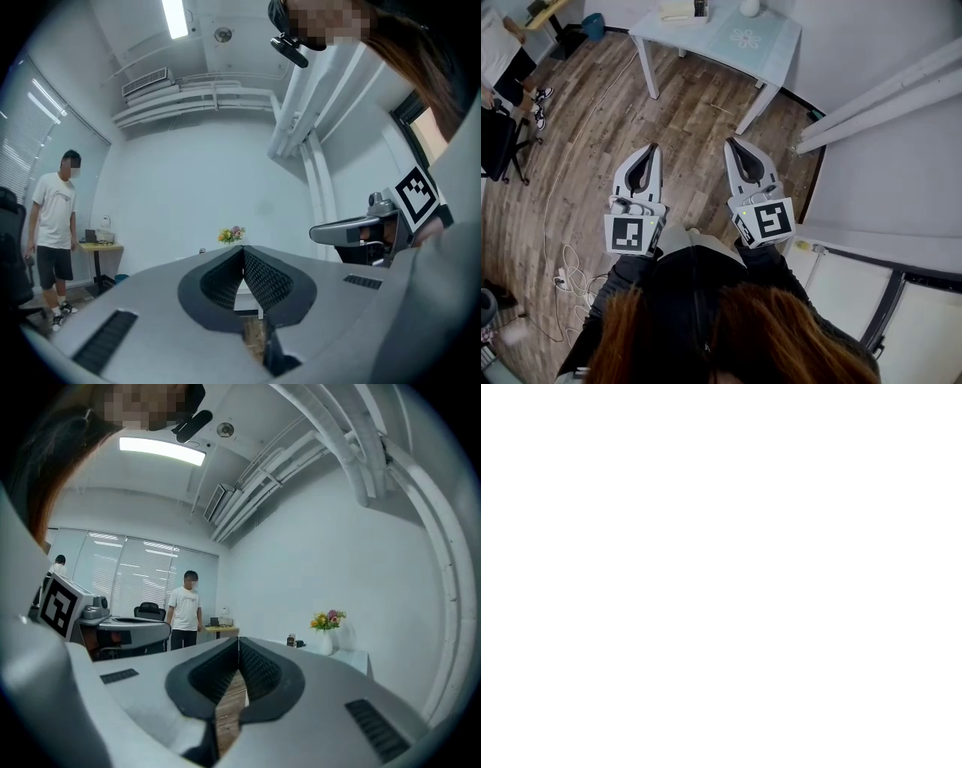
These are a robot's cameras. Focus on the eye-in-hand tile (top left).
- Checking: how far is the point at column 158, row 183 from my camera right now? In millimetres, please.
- About 1360 millimetres.
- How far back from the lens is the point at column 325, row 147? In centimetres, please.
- About 109.8 centimetres.
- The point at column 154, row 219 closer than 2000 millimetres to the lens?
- Yes.
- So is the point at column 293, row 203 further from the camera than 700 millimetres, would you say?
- Yes.
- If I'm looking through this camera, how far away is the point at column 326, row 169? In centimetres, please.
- About 86.0 centimetres.
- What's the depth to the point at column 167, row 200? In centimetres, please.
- About 129.3 centimetres.
